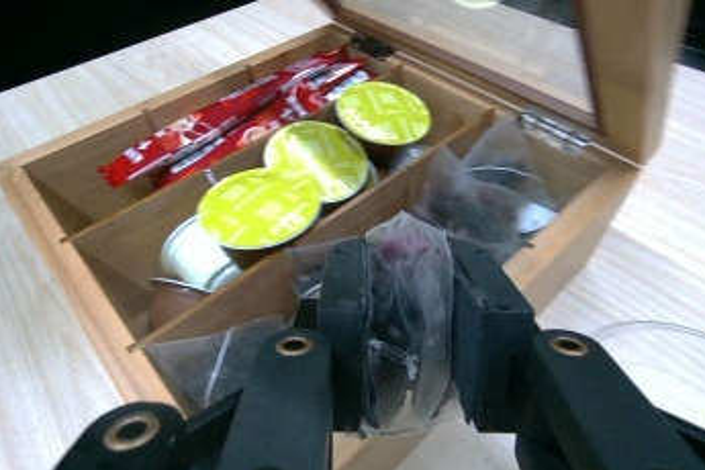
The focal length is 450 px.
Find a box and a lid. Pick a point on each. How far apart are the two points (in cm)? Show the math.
Box: pixel (99, 227), depth ≈ 19.5 cm
Lid: pixel (258, 209), depth ≈ 18.8 cm
Offset in the image plane ≈ 7.3 cm
Depth offset = 19.5 - 18.8 = 0.7 cm
Total distance = √(offset in the image plane² + depth offset²) = √(7.3² + 0.7²) = 7.3 cm
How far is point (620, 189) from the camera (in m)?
0.202
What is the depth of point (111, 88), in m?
0.407
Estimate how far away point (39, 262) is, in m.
0.278
